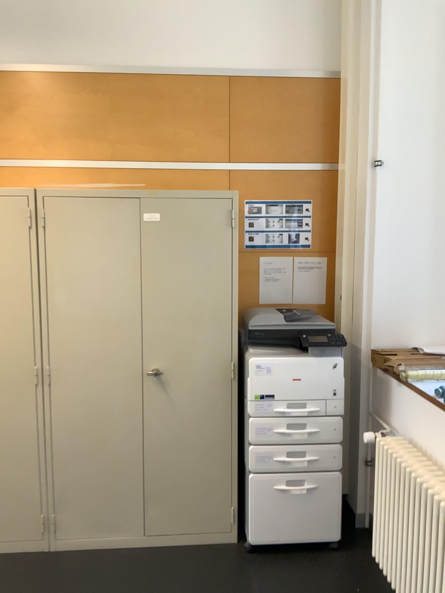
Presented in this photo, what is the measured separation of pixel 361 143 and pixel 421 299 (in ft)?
3.03

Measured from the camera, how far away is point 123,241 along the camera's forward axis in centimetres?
252

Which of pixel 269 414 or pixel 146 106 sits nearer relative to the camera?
pixel 269 414

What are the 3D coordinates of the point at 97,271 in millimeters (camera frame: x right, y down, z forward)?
(-633, -97, 2525)

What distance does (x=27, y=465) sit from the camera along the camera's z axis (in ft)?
8.50

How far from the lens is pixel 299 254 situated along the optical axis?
3111mm

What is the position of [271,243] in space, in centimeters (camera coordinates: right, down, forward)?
(31, -29, 309)

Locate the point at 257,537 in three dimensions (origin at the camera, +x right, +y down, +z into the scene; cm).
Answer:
(19, 130, 260)

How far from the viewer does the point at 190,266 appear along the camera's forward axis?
2.56 metres

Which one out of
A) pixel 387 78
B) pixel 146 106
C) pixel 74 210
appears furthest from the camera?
pixel 146 106

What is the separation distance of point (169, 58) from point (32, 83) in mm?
815

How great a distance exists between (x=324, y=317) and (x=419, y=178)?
3.21 feet

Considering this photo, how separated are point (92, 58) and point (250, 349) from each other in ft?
6.34

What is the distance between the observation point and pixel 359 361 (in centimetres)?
282

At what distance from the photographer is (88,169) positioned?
9.73 ft

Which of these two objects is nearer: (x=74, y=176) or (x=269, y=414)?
(x=269, y=414)

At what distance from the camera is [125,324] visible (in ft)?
8.42

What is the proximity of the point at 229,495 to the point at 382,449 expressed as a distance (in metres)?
0.90

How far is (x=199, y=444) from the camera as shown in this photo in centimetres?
266

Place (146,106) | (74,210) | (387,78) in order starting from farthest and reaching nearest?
(146,106) → (387,78) → (74,210)

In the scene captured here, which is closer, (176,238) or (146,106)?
(176,238)

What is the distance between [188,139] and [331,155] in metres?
0.89

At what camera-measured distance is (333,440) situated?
2.58 metres
